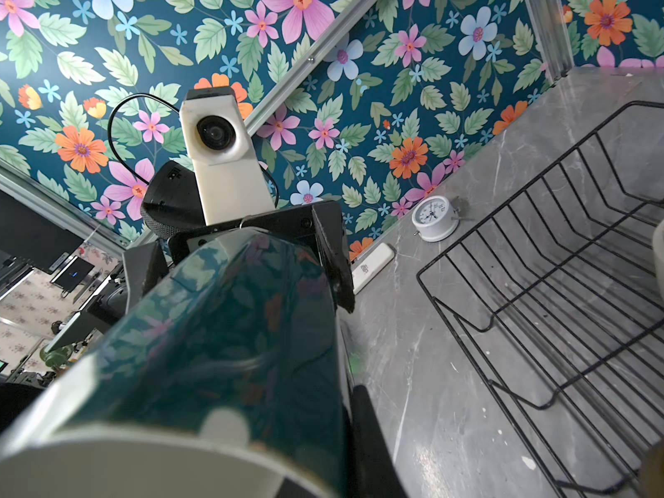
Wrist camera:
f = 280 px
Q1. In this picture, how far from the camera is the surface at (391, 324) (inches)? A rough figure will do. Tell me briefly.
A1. The z-distance from the camera to the surface at (391, 324) is 21 in.

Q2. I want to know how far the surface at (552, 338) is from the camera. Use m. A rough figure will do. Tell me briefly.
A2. Looking through the camera, the surface at (552, 338) is about 0.35 m away.

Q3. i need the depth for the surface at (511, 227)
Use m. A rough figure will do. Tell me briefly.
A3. The range from the camera to the surface at (511, 227) is 0.48 m.

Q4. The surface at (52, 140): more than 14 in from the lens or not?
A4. Yes.

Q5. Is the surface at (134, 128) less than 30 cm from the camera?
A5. No.

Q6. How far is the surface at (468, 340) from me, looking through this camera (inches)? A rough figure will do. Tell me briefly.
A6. From the viewpoint of this photo, the surface at (468, 340) is 17 in away.

